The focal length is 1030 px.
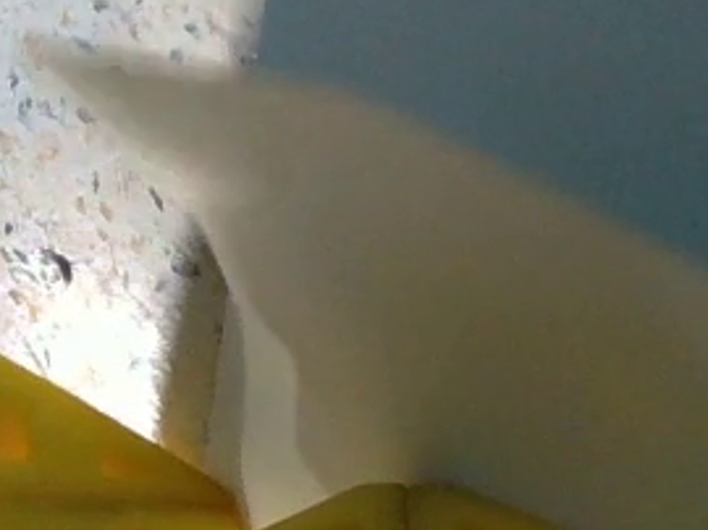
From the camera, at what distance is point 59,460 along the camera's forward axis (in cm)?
10.9

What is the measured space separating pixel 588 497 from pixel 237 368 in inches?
1.62

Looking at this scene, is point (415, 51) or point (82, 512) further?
point (82, 512)

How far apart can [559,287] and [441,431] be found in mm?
20

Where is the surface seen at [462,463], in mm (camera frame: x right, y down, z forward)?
(10, 17, 91)

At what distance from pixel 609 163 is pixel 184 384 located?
0.061m

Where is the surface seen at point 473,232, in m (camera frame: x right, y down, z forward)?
(0.010, -0.003, 0.082)

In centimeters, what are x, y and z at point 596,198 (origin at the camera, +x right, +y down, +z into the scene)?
(1.7, -0.5, 7.3)

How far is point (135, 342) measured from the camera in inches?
4.76

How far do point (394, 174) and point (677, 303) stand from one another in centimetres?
2.6

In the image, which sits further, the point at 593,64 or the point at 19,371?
the point at 19,371

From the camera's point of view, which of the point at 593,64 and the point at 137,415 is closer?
the point at 593,64

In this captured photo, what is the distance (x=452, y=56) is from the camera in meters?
0.078

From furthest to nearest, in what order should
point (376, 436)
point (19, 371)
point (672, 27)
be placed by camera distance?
1. point (19, 371)
2. point (376, 436)
3. point (672, 27)

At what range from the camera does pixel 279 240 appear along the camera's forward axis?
0.098 m

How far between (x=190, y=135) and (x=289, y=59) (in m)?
0.017

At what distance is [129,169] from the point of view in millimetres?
111

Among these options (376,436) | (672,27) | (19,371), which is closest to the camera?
(672,27)

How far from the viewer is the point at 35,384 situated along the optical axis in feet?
0.385

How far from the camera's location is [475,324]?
8.5 centimetres

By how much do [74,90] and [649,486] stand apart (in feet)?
0.241

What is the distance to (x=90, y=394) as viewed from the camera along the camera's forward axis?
0.132m

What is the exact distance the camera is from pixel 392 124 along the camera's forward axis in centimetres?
8.4
